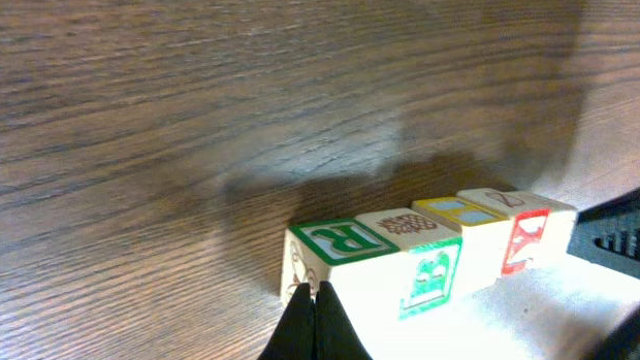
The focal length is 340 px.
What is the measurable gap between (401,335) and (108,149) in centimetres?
16.0

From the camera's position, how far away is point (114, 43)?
0.08m

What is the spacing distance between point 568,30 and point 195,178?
0.653ft

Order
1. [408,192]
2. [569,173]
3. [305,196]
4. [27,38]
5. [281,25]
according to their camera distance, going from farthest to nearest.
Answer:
[569,173], [408,192], [305,196], [281,25], [27,38]

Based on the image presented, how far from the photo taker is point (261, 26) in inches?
3.82

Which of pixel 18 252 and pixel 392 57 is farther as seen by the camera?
pixel 392 57

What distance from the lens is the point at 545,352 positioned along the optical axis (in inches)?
11.60

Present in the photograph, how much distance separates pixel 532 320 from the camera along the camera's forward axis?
26.0 cm

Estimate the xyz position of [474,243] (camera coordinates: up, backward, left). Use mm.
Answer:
(-25, -128, -59)

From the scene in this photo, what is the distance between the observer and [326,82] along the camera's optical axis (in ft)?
0.37

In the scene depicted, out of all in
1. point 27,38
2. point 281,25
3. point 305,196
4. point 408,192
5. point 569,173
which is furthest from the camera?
point 569,173

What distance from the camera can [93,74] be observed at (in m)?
0.08

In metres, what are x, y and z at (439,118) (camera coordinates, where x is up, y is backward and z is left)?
(0.027, -0.144, -0.051)

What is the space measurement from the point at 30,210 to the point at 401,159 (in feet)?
0.40

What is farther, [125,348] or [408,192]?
[408,192]

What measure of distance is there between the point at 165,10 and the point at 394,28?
7.6cm

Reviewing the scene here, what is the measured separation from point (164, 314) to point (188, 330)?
11 mm

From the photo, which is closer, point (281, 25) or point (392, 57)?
point (281, 25)

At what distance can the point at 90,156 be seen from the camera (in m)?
0.09

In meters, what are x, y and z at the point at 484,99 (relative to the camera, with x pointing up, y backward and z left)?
(0.038, -0.156, -0.077)

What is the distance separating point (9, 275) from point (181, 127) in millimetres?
56

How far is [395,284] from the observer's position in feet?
0.36

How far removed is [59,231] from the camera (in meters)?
0.09
